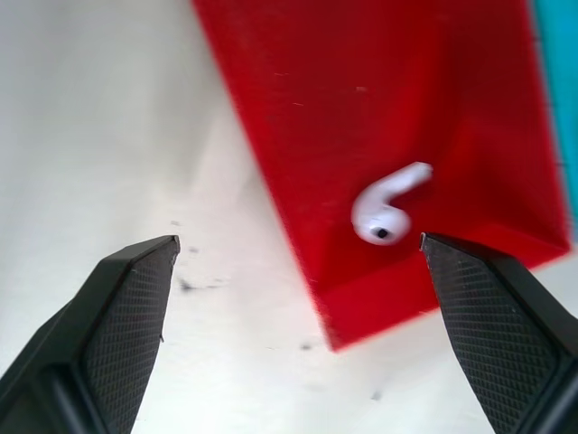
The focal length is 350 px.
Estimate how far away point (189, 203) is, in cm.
14.7
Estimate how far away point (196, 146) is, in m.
0.142
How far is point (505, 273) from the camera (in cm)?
7.0
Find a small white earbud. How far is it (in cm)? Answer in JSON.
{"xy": [380, 223], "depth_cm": 13.9}
